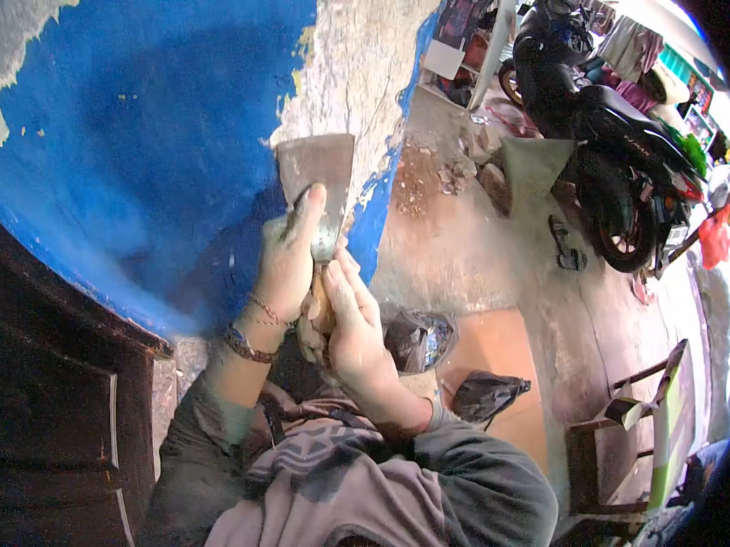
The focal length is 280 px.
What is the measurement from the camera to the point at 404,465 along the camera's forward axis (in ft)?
0.796

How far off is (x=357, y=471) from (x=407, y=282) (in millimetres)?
711

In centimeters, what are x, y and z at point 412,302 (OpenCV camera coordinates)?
(15.4, 9.3, 88.9)

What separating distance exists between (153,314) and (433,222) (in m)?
0.970

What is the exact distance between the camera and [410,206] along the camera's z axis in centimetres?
105.6

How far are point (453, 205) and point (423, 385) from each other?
0.719 metres

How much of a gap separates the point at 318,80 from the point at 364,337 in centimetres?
21.3

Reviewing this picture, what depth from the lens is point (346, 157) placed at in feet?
0.780

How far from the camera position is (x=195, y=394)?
0.225 m

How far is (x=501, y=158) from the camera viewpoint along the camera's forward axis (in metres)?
1.191

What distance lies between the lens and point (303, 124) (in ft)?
0.717

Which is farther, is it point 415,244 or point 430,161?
point 430,161

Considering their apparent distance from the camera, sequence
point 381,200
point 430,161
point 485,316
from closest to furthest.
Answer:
point 381,200, point 485,316, point 430,161

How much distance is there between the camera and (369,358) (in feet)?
0.768

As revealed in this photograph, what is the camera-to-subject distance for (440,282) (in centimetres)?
92.7

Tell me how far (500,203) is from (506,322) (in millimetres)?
522

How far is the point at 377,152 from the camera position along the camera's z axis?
10.28 inches

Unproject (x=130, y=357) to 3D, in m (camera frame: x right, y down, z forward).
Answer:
(-0.610, 0.233, 0.527)

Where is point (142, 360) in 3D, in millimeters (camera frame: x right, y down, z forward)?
(-624, 259, 588)

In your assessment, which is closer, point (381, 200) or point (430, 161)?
point (381, 200)

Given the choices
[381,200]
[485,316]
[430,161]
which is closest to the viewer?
[381,200]

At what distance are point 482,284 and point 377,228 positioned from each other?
70.6 centimetres
